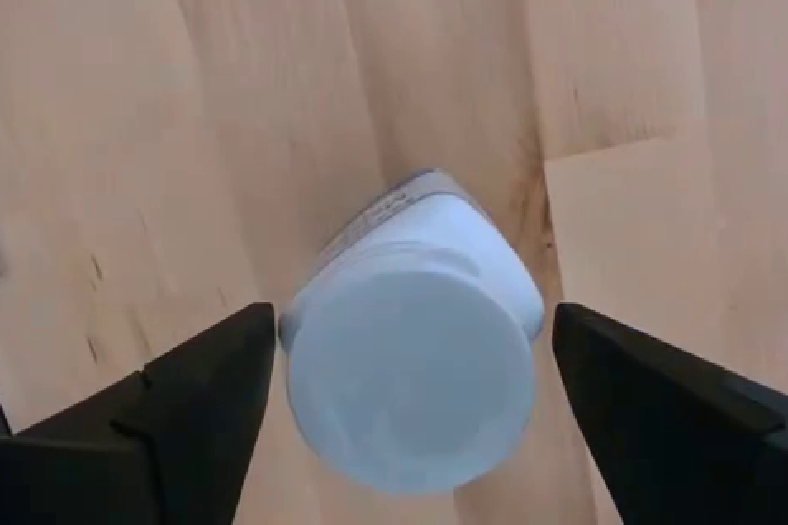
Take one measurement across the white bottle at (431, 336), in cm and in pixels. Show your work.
True span ≈ 4.6 cm
Edge pixels: (304, 435), (523, 265)
Apparent span = √((523 − 304)² + (435 − 265)²) = 277 px
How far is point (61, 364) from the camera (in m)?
0.18
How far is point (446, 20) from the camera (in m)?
0.15
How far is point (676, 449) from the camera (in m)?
0.07
